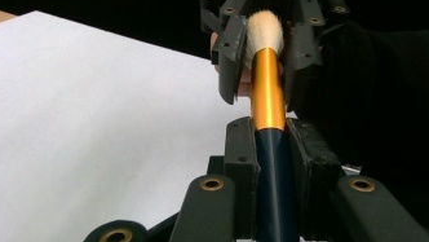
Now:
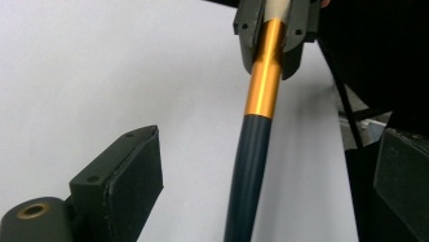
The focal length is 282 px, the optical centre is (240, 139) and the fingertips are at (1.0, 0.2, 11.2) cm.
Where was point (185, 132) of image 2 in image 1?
[164, 180]
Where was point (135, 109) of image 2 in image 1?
[113, 156]
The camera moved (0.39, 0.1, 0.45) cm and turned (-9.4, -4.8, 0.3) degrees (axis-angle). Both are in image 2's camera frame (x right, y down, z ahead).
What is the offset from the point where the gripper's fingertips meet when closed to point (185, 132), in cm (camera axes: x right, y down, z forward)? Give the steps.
In image 1: (164, 180)
Lens distortion: small
With the camera's turn undone = (164, 180) rotated by (9.4, 4.8, -0.3) degrees = (190, 133)
Parallax in x = 190 - 185 = 5 px, too small to triangulate
Depth ~ 27.9 cm
Right of the camera = (x - centre x) * depth / focal length = (185 - 240) * 27.9 / 282 = -5.4 cm
Down from the camera = (y - centre y) * depth / focal length = (132 - 139) * 27.9 / 282 = -0.7 cm
From the fingertips = (right, down, depth) - fingertips = (-5.4, -0.7, 27.9) - (1.0, 0.2, 11.2) = (-6.4, -0.9, 16.7) cm
Would closing now pinch that exact spot? no
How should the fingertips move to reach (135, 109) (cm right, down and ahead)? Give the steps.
In image 1: (113, 156)
Lens distortion: small
With the camera's turn undone = (113, 156) rotated by (9.4, 4.8, -0.3) degrees = (140, 110)
Parallax in x = 140 - 135 = 5 px, too small to triangulate
Depth ~ 28.5 cm
Right of the camera = (x - centre x) * depth / focal length = (135 - 240) * 28.5 / 282 = -10.6 cm
Down from the camera = (y - centre y) * depth / focal length = (109 - 139) * 28.5 / 282 = -3.0 cm
From the fingertips = (right, down, depth) - fingertips = (-10.6, -3.0, 28.5) - (1.0, 0.2, 11.2) = (-11.6, -3.2, 17.3) cm
Would closing now pinch that exact spot? no
